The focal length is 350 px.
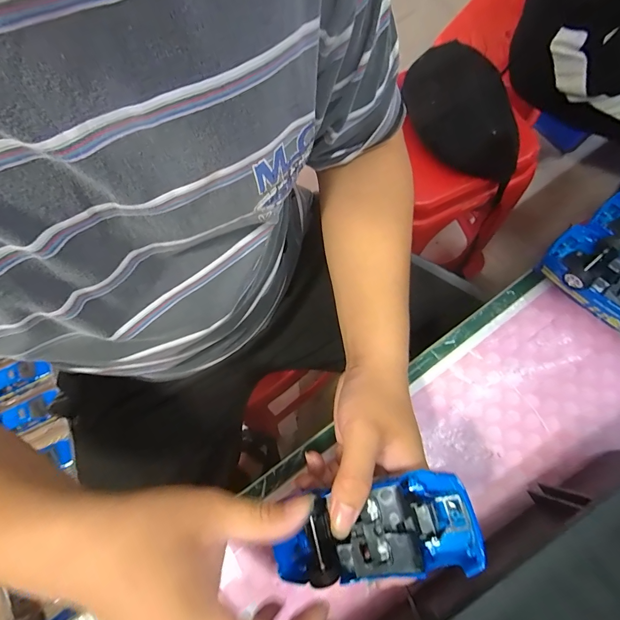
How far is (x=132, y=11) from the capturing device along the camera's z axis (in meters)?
0.151

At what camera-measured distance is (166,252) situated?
0.885 ft

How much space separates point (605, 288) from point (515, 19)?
82.7cm

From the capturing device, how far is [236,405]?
459mm

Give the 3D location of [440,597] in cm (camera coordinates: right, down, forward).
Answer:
(10.1, 22.3, 27.2)

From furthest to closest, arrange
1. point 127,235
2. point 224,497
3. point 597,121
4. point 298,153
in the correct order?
1. point 597,121
2. point 298,153
3. point 127,235
4. point 224,497

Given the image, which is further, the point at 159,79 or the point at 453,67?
the point at 453,67

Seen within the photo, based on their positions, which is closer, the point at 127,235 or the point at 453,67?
the point at 127,235

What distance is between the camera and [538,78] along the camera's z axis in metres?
0.709

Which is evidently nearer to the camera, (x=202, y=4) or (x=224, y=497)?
(x=202, y=4)

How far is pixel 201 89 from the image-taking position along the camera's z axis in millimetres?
185

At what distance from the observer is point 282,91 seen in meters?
0.219

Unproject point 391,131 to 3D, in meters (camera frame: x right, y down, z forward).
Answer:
(0.074, -0.161, 0.317)

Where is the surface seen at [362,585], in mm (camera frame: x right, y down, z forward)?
(43, 222, 283)

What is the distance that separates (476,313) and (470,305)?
118 millimetres

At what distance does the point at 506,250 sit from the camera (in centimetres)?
114.9

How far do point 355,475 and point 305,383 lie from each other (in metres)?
0.821

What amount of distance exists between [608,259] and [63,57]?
1.332ft

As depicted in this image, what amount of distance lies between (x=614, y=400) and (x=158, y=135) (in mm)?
409

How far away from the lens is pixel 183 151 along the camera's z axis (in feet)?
0.665

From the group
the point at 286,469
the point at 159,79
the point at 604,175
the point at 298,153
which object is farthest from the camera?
the point at 604,175

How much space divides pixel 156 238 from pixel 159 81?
0.103 metres

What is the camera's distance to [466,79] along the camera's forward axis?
598mm
